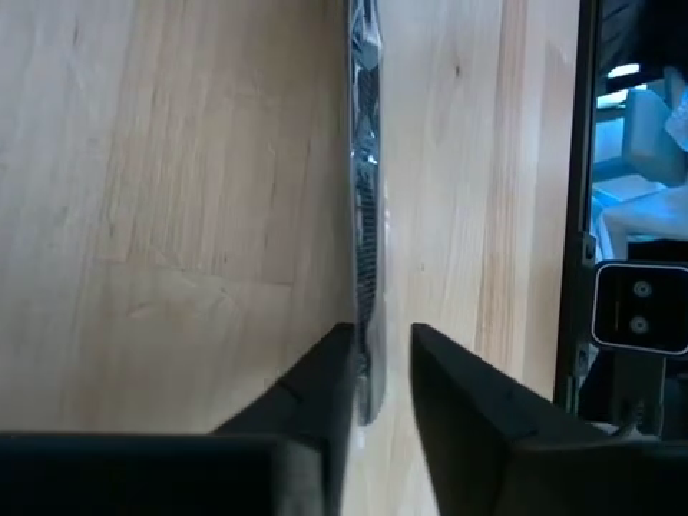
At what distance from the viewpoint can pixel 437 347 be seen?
91 millimetres

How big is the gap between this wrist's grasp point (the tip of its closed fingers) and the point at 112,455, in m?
0.080

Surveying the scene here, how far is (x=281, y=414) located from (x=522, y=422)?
0.106ft

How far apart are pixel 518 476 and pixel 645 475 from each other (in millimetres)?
21

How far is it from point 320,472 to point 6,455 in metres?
0.032

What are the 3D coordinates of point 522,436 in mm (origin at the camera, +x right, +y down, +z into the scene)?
(22, 23, 58)

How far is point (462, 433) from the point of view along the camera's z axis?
71mm

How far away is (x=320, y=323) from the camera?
0.321 ft

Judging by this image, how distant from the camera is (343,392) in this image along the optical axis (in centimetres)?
7.6

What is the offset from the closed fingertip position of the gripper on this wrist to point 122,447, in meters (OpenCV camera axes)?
(-0.025, -0.006, -0.075)

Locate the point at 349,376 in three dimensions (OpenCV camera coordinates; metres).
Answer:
(0.001, 0.022, 0.086)

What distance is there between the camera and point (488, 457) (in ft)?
0.204

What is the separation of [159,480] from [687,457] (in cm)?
4.0

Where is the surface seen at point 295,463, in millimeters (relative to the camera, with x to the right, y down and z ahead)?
(-4, 18, 39)

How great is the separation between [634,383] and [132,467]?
0.270 metres

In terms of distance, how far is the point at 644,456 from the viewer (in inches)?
1.39

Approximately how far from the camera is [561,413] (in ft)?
0.213

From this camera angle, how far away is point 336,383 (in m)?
0.073

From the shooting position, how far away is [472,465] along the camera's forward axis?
0.068 m
